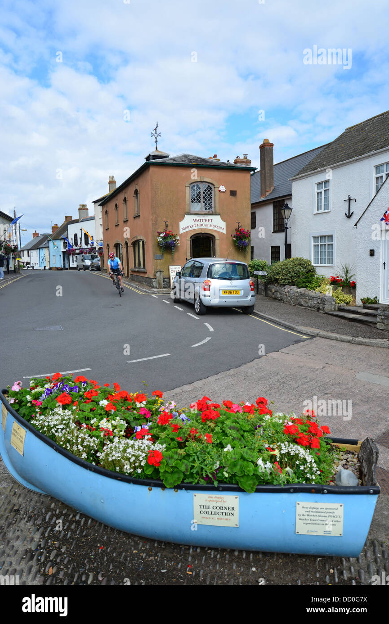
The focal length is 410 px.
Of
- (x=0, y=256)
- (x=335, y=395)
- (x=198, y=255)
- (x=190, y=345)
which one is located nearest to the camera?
(x=335, y=395)

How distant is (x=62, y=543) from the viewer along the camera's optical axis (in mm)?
2963

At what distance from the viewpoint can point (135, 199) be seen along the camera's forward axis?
25.0m

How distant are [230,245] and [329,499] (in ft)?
71.0

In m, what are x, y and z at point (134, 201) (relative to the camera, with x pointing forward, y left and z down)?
(25.13, 3.62, -6.66)

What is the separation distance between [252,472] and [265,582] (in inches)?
26.0

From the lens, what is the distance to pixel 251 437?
3.15 metres

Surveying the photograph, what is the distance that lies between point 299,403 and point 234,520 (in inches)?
137

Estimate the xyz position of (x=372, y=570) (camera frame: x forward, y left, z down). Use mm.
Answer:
(2664, -1142, 1658)

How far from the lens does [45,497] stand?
3.57m

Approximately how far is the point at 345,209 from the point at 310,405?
1465 cm

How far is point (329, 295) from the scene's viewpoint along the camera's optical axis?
592 inches

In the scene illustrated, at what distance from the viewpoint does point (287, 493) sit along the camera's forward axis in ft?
8.69

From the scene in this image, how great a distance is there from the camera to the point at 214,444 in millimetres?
3044

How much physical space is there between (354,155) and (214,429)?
688 inches

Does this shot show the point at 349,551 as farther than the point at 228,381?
No

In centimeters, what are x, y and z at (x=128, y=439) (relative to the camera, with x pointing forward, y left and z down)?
(318, 51, 98)

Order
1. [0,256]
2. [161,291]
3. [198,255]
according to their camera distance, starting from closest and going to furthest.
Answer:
[161,291], [198,255], [0,256]

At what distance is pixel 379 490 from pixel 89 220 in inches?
2395

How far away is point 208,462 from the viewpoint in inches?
111

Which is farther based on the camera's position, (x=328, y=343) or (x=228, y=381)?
(x=328, y=343)

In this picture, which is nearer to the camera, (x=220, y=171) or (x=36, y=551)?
(x=36, y=551)

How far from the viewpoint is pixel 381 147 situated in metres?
16.0
